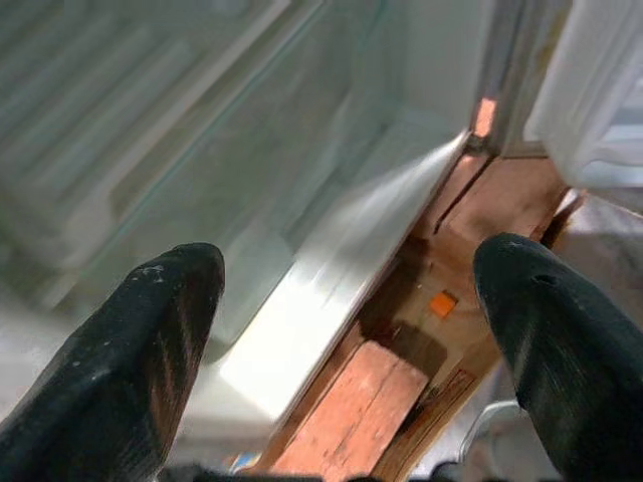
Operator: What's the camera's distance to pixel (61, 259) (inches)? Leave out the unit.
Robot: 9
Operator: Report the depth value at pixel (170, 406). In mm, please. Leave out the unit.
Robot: 73
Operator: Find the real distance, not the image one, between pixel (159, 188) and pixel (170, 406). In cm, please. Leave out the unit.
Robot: 21
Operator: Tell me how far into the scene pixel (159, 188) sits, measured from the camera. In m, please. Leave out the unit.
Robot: 0.26
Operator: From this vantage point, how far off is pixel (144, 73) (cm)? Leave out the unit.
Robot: 25
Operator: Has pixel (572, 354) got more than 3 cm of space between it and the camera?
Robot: yes
